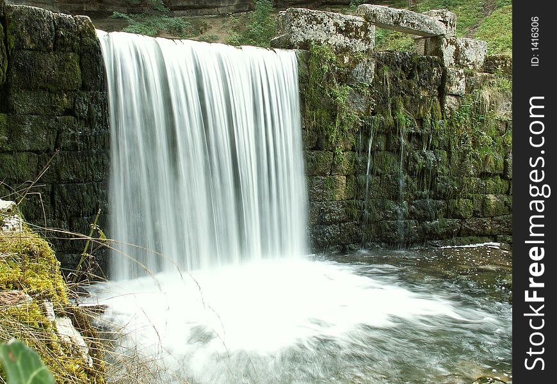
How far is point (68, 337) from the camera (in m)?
1.902
